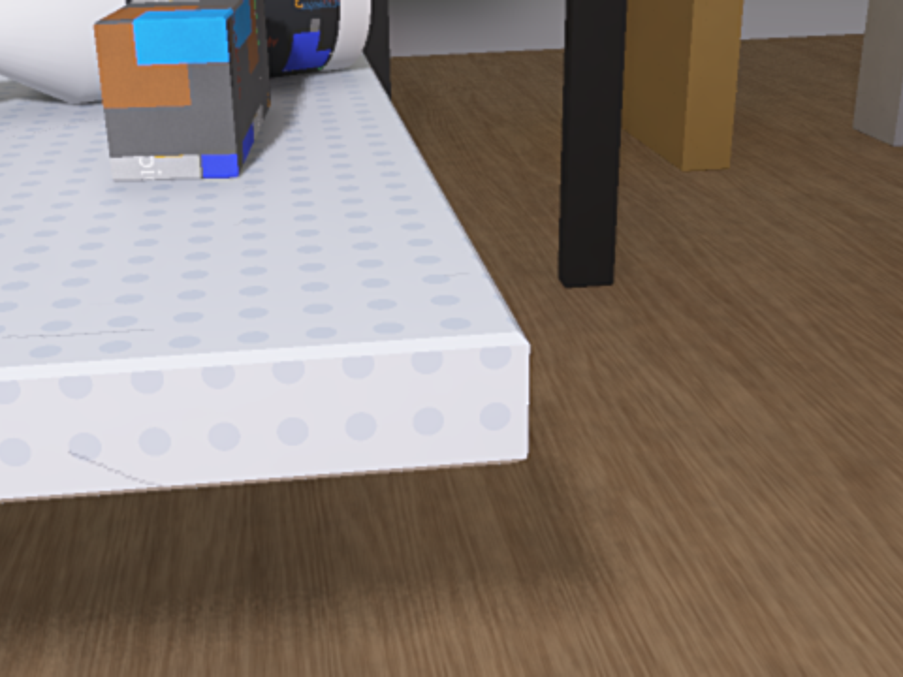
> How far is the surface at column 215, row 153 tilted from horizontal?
90 degrees
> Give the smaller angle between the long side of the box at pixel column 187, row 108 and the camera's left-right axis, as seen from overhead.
87 degrees
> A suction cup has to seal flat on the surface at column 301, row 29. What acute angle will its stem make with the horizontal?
17 degrees
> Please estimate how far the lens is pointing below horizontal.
23 degrees
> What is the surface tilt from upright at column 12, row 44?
13 degrees
